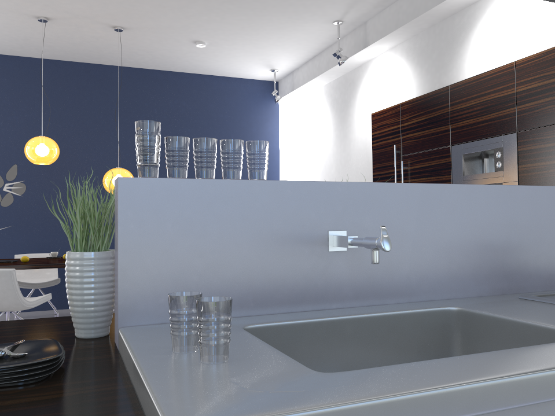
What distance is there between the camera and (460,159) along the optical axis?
4.89 metres

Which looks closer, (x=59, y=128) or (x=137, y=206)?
(x=137, y=206)

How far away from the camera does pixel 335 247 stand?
62.1 inches

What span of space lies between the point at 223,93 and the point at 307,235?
22.6 ft

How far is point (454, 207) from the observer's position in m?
1.76

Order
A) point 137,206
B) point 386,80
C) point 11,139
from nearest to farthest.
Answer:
point 137,206 → point 386,80 → point 11,139

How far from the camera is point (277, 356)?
3.38ft

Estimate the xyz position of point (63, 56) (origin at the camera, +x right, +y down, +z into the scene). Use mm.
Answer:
(-2967, -2093, 7085)

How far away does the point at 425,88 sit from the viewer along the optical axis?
5452 mm

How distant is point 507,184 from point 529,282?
2737 millimetres

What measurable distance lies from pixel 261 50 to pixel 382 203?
5.71m

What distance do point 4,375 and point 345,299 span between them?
3.10 feet

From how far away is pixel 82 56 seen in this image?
7.09m

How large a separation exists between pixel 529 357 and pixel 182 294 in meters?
0.71

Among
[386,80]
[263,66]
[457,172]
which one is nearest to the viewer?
[457,172]

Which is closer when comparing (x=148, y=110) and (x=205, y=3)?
(x=205, y=3)

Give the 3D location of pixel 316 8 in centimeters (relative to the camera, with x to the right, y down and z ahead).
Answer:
(43, -218, 559)

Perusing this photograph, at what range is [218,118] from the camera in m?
8.07

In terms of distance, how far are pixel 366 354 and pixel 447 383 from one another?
656 mm

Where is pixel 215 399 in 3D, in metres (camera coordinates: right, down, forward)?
(-0.09, 0.29, 0.78)

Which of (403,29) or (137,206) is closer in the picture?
(137,206)

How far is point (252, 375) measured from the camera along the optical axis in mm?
899

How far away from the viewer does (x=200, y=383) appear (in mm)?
855
